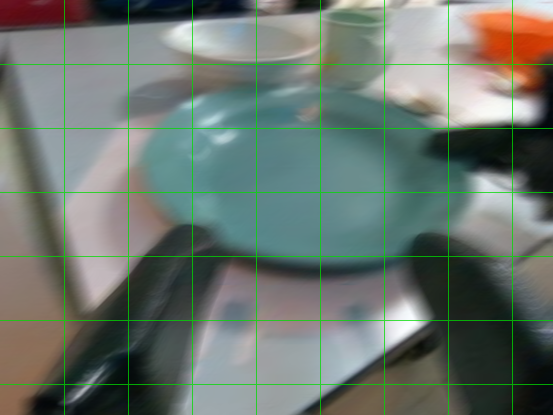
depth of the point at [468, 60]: 0.597m
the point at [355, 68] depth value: 0.450m
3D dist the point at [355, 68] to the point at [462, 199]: 0.265m
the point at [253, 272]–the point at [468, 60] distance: 0.569m
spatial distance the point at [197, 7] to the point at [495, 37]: 0.573m
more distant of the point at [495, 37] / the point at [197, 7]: The point at [197, 7]
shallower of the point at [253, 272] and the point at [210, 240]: The point at [210, 240]
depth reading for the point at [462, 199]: 0.243m
